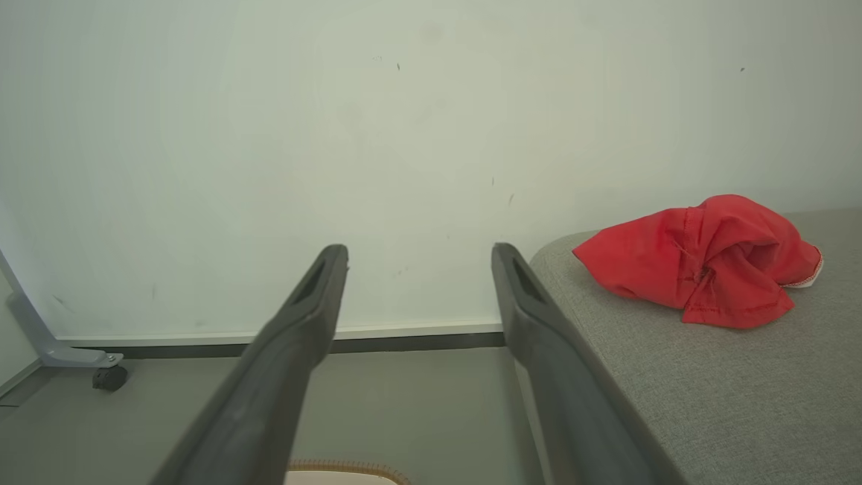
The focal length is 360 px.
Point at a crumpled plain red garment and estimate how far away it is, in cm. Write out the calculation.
Location: (699, 258)
Opposite edges: (684, 207), (717, 327)
Size in the image = √((717 - 684)² + (327 - 207)²) = 124 px
True size ≈ 11.1 cm
Depth = focal length × true size / size in the image = 360 × 11.1 / 124 = 32.2 cm
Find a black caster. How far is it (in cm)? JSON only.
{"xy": [107, 376], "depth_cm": 74.5}
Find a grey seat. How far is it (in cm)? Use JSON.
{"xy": [738, 381], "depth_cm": 26.7}
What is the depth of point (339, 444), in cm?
62.6
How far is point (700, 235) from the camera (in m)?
0.311
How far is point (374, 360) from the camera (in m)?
0.798
